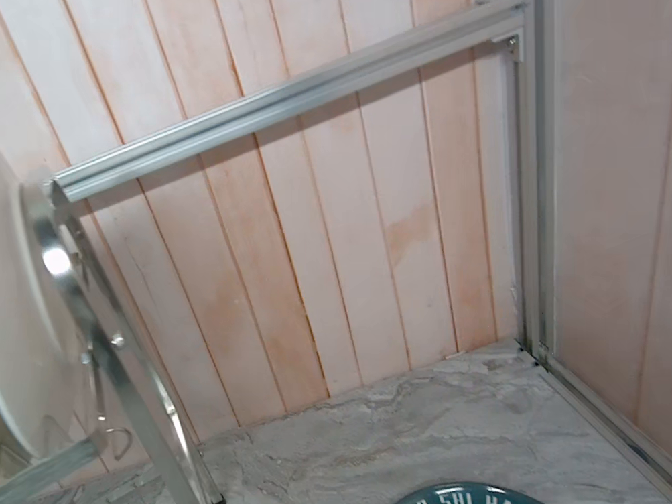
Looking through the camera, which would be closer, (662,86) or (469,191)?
(662,86)

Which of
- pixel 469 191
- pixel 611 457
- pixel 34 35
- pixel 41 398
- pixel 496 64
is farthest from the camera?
pixel 469 191

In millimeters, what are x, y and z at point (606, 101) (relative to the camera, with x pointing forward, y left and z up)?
(485, -233, 125)

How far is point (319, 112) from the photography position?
20.24 inches

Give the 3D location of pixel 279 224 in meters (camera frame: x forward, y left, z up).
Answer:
(0.548, 0.074, 0.031)

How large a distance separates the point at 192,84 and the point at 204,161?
0.252 ft

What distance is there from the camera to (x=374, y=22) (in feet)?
1.635

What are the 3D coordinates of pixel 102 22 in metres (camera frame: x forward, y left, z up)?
(0.425, 0.235, 0.217)

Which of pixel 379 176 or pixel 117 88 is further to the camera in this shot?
pixel 379 176

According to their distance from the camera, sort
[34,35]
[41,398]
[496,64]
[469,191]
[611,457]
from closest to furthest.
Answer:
[41,398] → [34,35] → [611,457] → [496,64] → [469,191]

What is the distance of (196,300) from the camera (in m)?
0.550

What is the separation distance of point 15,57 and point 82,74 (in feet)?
0.218

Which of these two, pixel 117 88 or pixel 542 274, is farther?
pixel 542 274

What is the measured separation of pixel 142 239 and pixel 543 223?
0.472 metres

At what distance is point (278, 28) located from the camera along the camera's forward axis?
47.5 cm

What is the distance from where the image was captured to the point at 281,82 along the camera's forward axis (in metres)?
0.470

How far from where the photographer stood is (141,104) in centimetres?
46.0

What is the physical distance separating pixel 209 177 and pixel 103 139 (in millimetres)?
123

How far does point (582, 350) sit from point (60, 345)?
23.30 inches

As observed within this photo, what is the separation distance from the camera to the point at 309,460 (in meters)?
0.539

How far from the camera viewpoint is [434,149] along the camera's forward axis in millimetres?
567

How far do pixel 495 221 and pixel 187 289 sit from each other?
393 millimetres

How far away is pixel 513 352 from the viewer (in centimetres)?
63.8
